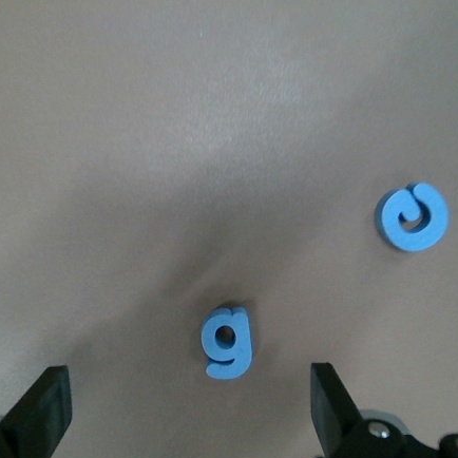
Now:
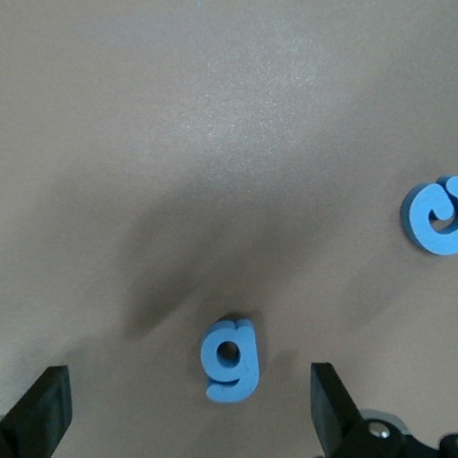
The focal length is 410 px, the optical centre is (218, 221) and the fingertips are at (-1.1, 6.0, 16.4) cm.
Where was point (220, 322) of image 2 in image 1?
[218, 309]
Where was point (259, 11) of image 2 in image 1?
[252, 40]
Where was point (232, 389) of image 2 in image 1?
[228, 368]
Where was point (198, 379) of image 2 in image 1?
[199, 359]
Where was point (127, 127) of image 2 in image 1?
[138, 139]
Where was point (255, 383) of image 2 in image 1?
[249, 363]
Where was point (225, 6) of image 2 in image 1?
[223, 36]
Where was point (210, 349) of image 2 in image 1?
[209, 333]
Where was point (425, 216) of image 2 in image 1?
[396, 218]
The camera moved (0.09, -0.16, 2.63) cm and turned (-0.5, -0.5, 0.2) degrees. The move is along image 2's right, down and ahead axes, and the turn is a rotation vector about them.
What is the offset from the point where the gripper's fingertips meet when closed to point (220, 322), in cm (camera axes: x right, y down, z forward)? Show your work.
Match in image 1: (218, 309)
Lens distortion: small
Corrected for the turn = (218, 309) rotated by (0.5, 0.5, -0.2) degrees = (222, 305)
Disparity in y = 305 - 322 = -17 px
Pixels from centre = 305 - 221 = 84 px
Depth = (focal length * move down - pixels from centre * move ahead) / disparity = (410 * (-0.16) - 84 * 2.63) / (-17) = (-65.6 - 220.92) / (-17) = -286.52 / (-17) = 16.9 cm
Right of the camera = (x - centre x) * depth / focal length = (220 - 218) * 16.9 / 410 = 0.1 cm
Down from the camera = (y - centre y) * depth / focal length = (322 - 221) * 16.9 / 410 = 4.2 cm
Offset = (right, down, depth) - fingertips = (0.1, 4.2, 16.9) - (-1.1, 6.0, 16.4) = (1.2, -1.8, 0.5) cm
Between the fingers? maybe
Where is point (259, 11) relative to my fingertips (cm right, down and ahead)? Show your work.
Match in image 1: (252, 40)
Lens distortion: small
Corrected for the turn = (252, 40) rotated by (0.5, 0.5, -0.2) degrees = (255, 35)
Disparity in y = 35 - 11 = 24 px
Pixels from centre = 35 - 221 = -186 px
Depth = (focal length * move down - pixels from centre * move ahead) / disparity = (410 * (-0.16) - (-186) * 2.63) / 24 = (-65.6 - (-489.18)) / 24 = 423.58 / 24 = 17.6 cm
Right of the camera = (x - centre x) * depth / focal length = (259 - 218) * 17.6 / 410 = 1.8 cm
Down from the camera = (y - centre y) * depth / focal length = (11 - 221) * 17.6 / 410 = -9.0 cm
Offset = (right, down, depth) - fingertips = (1.8, -9.0, 17.6) - (-1.1, 6.0, 16.4) = (2.9, -15.0, 1.2) cm
Between the fingers? no
